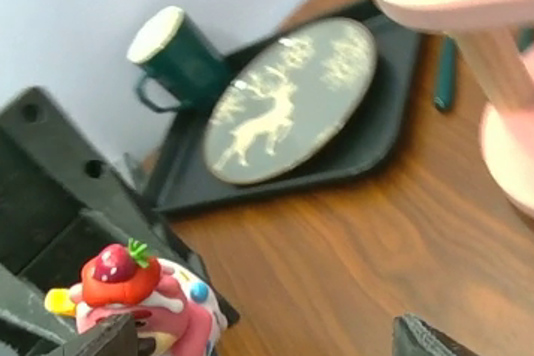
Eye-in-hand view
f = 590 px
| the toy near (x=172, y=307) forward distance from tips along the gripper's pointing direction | 0.6 centimetres |
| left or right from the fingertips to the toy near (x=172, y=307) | Left |
